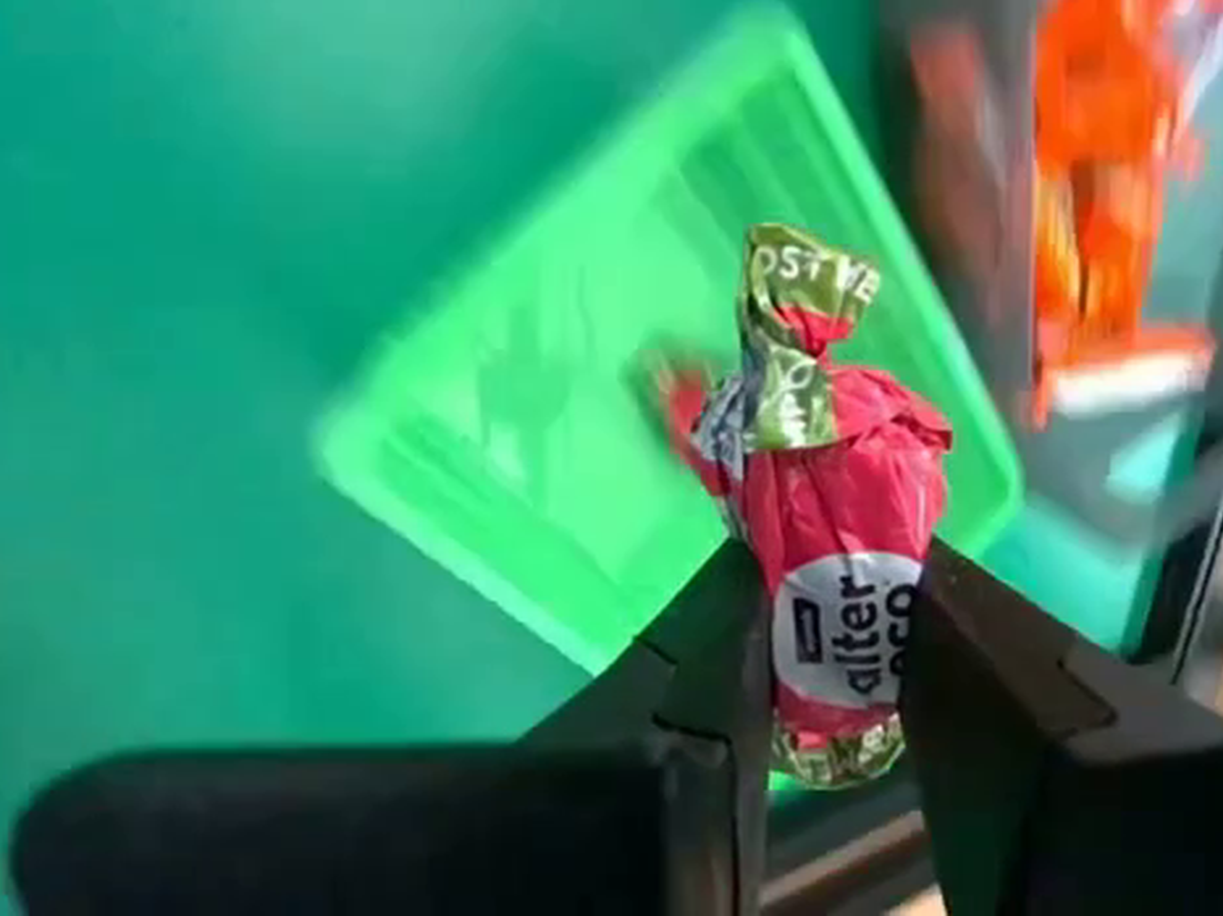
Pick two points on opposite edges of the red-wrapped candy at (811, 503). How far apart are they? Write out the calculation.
Real size ≈ 2.4 cm
Edges: (734, 529), (943, 459)
Size in pixels = √((943 - 734)² + (529 - 459)²) = 220 px
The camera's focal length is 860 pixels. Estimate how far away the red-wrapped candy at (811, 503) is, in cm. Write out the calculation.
Depth = focal length · real size / size in pixels = 860 · 2.4 / 220 = 9.4 cm
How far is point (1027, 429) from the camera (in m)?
0.27
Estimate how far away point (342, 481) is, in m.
0.20
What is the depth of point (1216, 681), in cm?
52.2
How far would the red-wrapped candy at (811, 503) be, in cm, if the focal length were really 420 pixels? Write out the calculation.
Depth = focal length · real size / size in pixels = 420 · 2.4 / 220 = 4.6 cm
